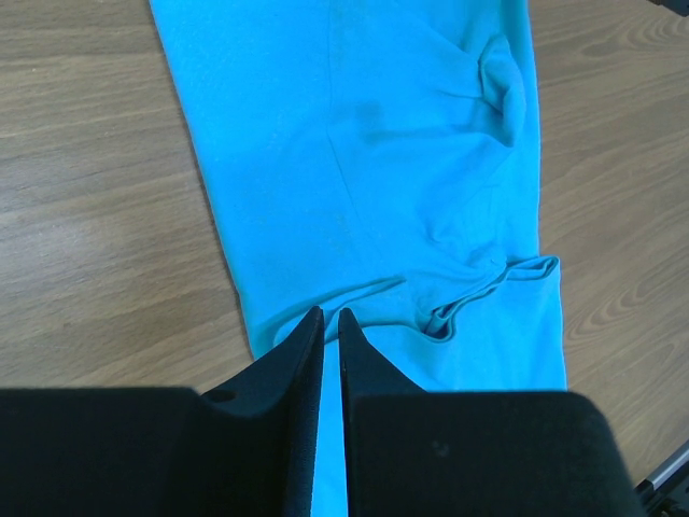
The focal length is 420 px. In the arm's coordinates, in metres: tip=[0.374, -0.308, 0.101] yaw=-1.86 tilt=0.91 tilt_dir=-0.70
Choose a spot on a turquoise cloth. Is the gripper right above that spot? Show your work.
Turquoise cloth: pixel (364, 129)
Going straight down, the gripper lands at: (267, 292)
Offset right in the image ≈ 0.055 m
Offset up in the image ≈ 0.087 m
Image right, in the arm's axes = (cos(yaw), sin(yaw)) = (cos(-1.86), sin(-1.86)) = (-0.285, -0.958)
Image up, in the arm's axes = (-sin(yaw), cos(yaw)) = (0.958, -0.285)
Move = offset right × image right + offset up × image up = 0.055 × (-0.285, -0.958) + 0.087 × (0.958, -0.285) = (0.068, -0.077) m
New position = tip + move = (0.374, -0.308) + (0.068, -0.077) = (0.442, -0.385) m
Distance to move = √(0.068² + (-0.077)²) = 0.103 m
Lined up (within 0.02 m)? 0.103 ≥ 0.02, so no
